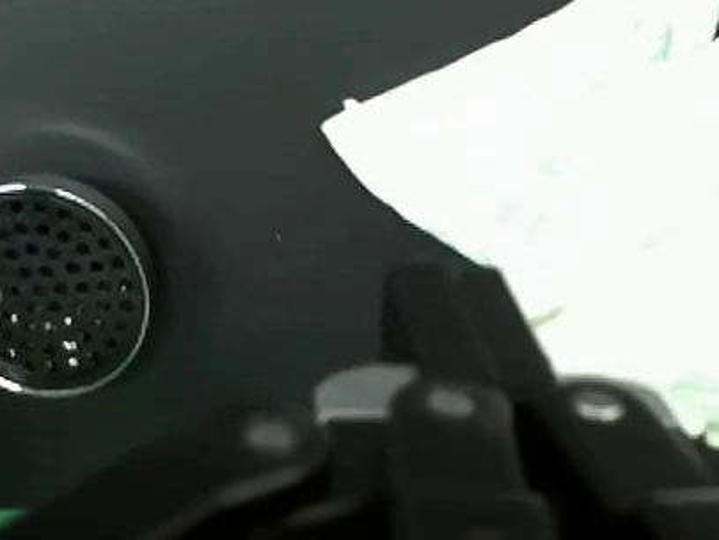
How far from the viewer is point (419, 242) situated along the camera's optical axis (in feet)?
1.679

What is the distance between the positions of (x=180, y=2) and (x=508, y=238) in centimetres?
32.7

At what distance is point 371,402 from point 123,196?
38.4cm

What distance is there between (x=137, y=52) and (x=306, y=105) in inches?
2.66

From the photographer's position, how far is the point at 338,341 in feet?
1.737

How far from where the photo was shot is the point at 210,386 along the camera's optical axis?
1.775ft

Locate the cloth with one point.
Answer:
[673, 183]

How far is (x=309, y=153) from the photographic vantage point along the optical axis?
1.640 ft

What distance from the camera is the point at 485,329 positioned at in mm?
150

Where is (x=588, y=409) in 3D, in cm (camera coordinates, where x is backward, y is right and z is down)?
(-13.1, 2.2, 1.3)

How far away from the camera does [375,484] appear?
0.407 ft

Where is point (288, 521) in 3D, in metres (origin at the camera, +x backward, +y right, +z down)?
(-0.119, -0.007, 0.023)

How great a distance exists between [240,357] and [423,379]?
404 millimetres

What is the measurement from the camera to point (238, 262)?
0.518 meters

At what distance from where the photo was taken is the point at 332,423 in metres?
0.134
